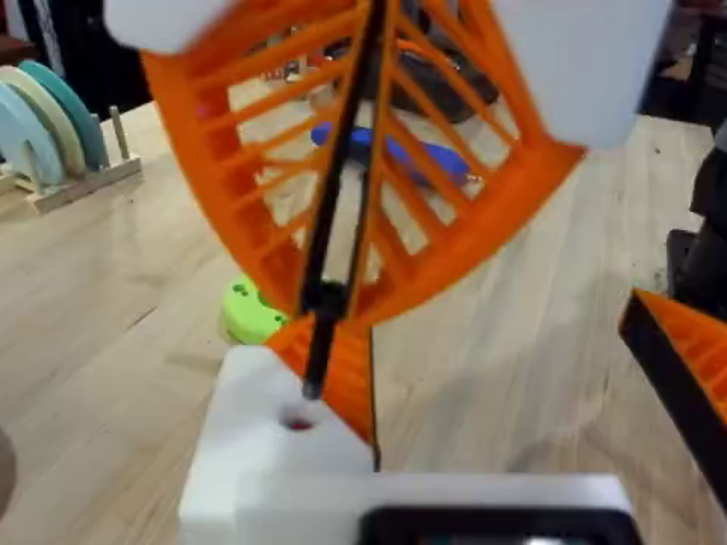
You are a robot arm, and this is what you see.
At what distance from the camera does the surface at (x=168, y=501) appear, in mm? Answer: That's 301 mm.
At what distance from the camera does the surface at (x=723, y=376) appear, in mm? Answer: That's 184 mm.
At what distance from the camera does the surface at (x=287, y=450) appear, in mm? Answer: That's 101 mm.
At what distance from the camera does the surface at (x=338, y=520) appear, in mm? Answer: That's 97 mm.
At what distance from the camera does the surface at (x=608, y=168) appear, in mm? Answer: That's 692 mm.
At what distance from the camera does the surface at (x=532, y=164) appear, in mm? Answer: That's 112 mm.
